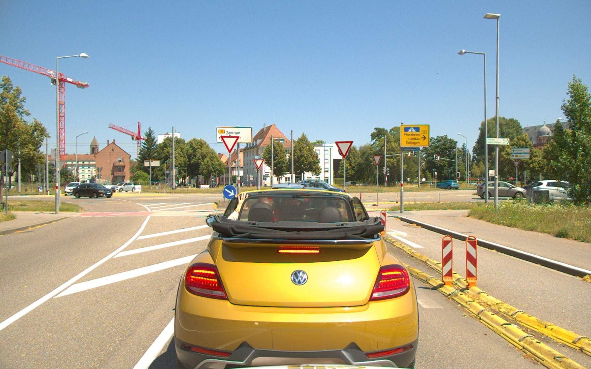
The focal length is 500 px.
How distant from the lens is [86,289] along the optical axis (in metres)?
7.29

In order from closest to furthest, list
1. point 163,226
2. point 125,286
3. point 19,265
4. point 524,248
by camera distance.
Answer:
point 125,286 < point 19,265 < point 524,248 < point 163,226

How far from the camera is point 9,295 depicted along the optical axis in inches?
275

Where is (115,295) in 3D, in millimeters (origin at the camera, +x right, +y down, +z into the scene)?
(-2539, 1493, 6814)

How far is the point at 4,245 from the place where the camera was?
44.3ft

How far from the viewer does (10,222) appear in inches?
808

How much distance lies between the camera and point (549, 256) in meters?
10.0

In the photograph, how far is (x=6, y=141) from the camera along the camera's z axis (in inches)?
1402

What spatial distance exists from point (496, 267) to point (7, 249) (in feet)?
38.0

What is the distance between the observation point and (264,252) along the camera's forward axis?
345cm

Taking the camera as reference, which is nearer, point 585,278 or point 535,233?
point 585,278

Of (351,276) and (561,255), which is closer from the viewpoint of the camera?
(351,276)

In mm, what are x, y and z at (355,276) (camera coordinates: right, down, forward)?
(367, 605, 3313)

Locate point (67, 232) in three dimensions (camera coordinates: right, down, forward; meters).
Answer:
(-7.86, 1.65, 16.79)

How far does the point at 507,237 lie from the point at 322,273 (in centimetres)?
1128

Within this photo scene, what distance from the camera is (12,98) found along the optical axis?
34.8 meters

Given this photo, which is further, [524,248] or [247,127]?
[247,127]

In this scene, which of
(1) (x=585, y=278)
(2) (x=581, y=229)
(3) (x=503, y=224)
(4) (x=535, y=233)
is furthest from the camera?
(3) (x=503, y=224)

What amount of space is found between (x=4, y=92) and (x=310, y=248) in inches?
1533

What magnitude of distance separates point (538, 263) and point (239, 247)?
27.3ft

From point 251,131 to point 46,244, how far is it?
13.5 metres

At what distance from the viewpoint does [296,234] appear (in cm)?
363

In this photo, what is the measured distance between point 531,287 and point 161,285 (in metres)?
5.56
